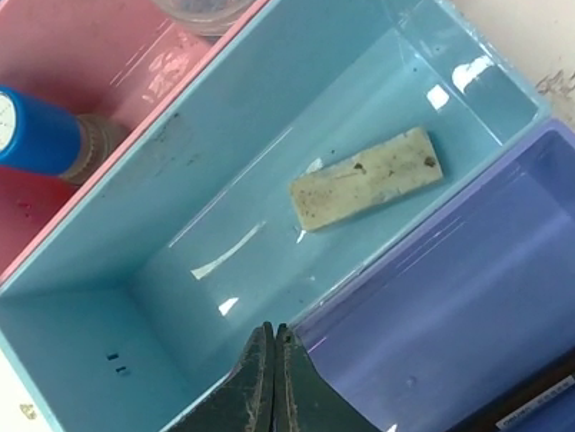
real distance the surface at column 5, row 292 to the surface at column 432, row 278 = 6 in.
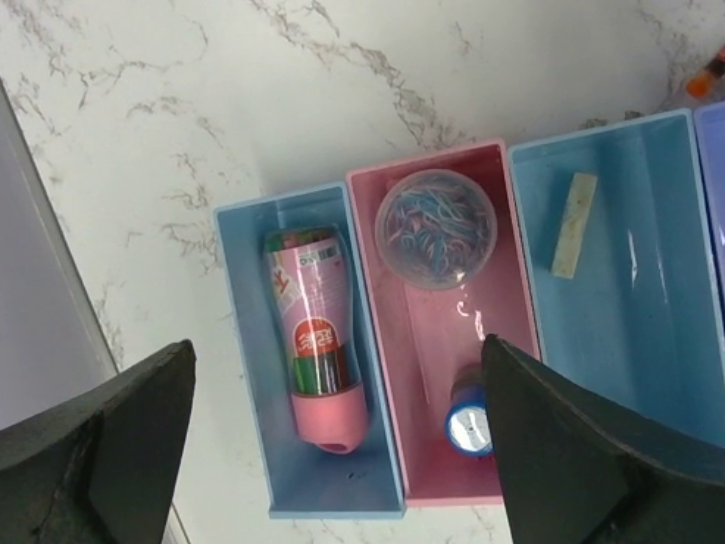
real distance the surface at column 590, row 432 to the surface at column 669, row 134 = 9 in.
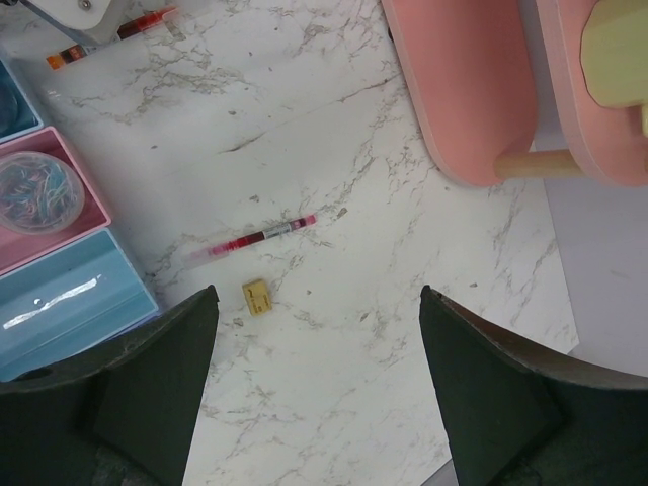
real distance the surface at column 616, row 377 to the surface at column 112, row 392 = 4 in.
